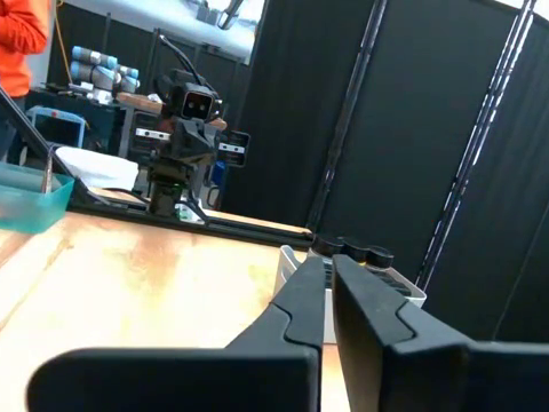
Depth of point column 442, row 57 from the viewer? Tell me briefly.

It's about 1.37 m away.

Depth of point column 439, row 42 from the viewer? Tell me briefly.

It's about 1.36 m away.

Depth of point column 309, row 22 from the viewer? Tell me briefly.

It's about 1.47 m away.

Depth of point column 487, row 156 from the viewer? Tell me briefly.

It's about 1.49 m away.

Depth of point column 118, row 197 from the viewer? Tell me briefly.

It's about 0.83 m away.

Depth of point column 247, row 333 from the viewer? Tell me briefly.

It's about 0.06 m away.

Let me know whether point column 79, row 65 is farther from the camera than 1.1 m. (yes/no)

Yes

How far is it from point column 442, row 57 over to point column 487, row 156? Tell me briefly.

Approximately 0.45 m.

